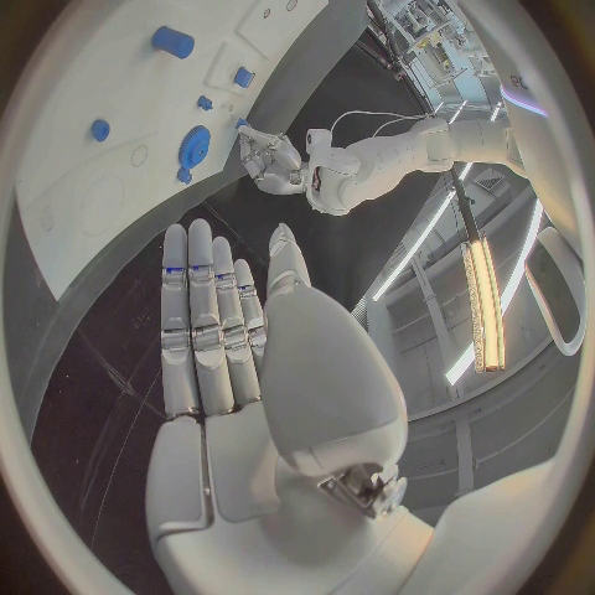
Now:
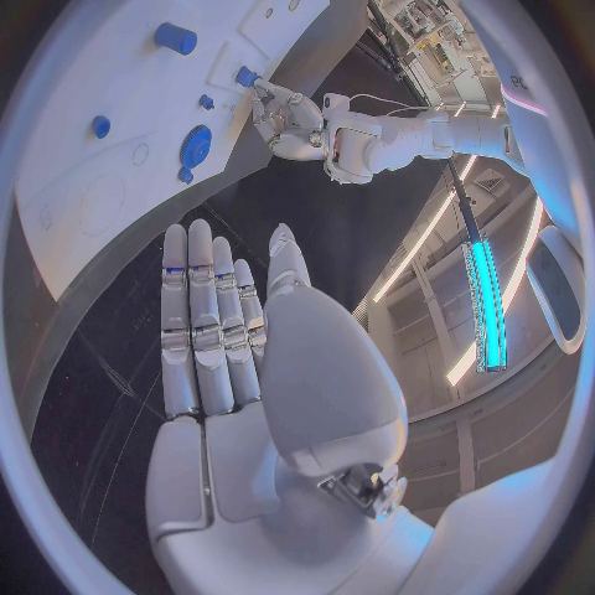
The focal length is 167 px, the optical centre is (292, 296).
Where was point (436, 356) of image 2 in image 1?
[436, 355]
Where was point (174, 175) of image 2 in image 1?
[173, 175]
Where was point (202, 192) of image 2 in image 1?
[201, 192]
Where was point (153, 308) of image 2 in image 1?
[152, 307]
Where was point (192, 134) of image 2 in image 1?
[191, 135]
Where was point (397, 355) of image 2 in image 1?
[396, 354]
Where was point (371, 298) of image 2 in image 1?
[370, 297]
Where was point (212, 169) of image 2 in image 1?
[211, 169]
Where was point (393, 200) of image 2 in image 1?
[392, 199]
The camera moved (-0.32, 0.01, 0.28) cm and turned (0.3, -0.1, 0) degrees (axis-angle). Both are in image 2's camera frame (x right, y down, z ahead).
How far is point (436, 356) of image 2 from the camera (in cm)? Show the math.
Match in image 1: (436, 355)
Lens distortion: too large to triangulate
Depth: about 193.8 cm
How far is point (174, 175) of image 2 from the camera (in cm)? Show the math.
Match in image 1: (173, 175)
Lens distortion: too large to triangulate
Depth: about 20.3 cm
